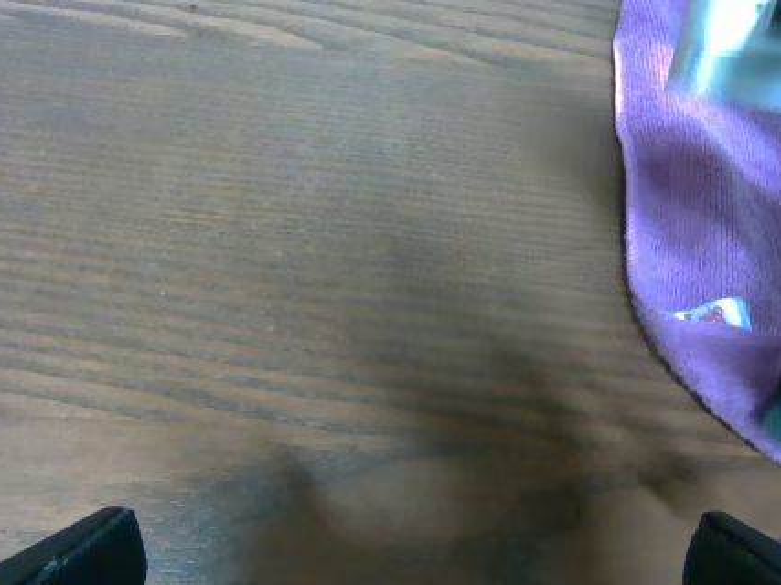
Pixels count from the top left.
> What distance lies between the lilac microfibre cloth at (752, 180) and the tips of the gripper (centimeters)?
23.2 cm.
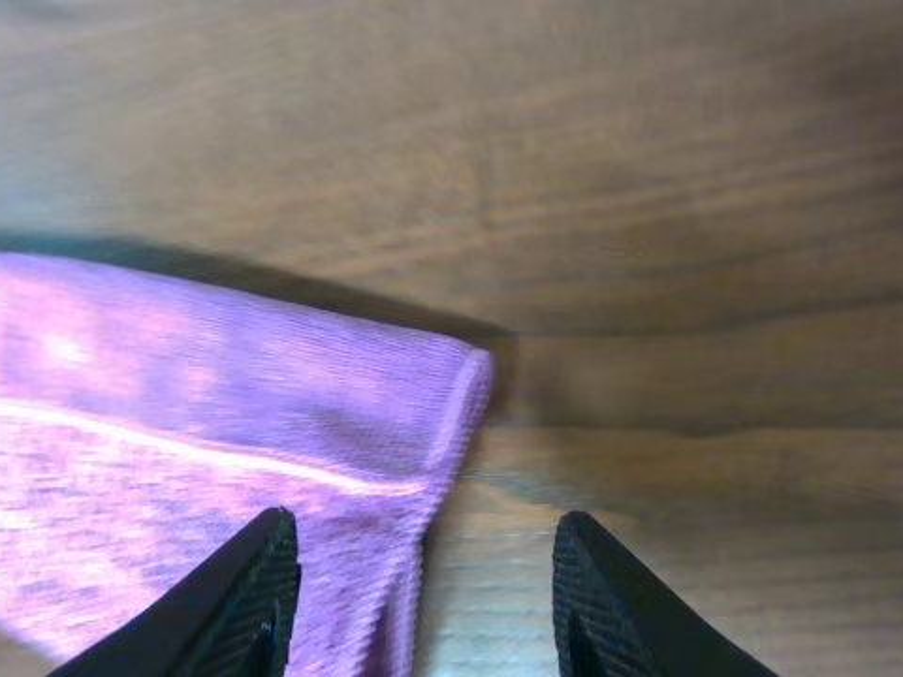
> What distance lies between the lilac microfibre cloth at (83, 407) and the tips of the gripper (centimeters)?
14.0 cm.
